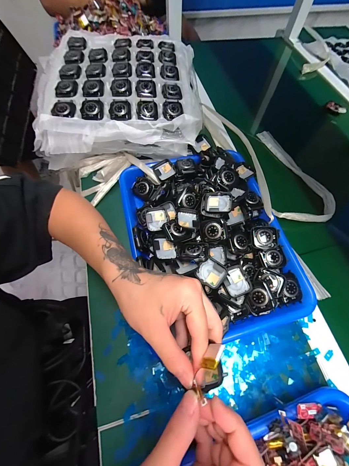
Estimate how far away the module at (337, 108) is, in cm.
53.5
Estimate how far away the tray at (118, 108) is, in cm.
43.8
